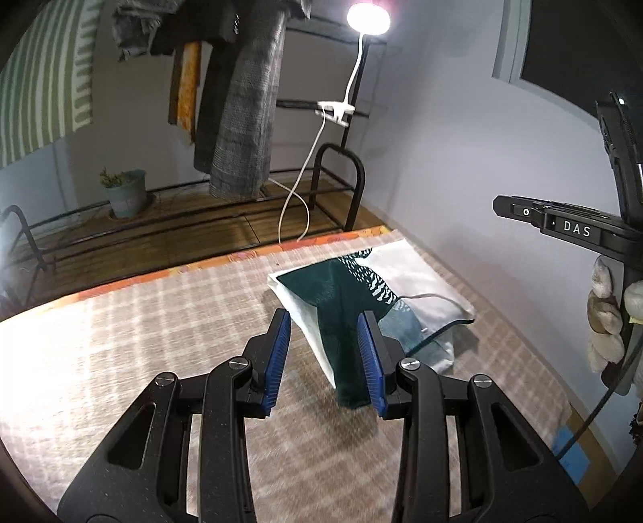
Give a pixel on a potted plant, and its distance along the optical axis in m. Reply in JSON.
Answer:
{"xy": [126, 193], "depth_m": 0.556}

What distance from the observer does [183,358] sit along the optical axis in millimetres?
266

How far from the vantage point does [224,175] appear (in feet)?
1.78

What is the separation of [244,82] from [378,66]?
3.212 ft

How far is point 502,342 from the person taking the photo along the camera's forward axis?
0.36m

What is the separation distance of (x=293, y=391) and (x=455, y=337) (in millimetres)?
286

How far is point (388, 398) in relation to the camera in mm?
66

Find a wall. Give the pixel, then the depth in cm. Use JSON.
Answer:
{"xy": [461, 160], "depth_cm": 83.8}

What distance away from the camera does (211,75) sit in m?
0.51

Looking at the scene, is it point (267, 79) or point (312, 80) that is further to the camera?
point (312, 80)

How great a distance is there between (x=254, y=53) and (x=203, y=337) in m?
0.55

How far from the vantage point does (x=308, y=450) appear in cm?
21.1

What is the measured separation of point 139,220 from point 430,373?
0.88 metres

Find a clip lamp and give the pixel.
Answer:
[368,20]

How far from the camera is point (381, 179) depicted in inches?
49.83

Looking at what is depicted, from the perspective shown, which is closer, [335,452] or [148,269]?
[335,452]

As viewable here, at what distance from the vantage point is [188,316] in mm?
314

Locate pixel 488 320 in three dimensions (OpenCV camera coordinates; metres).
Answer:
(0.337, 0.128, 0.404)

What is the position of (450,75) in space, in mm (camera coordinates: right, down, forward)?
(539, -763, 720)

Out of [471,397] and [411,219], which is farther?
[411,219]
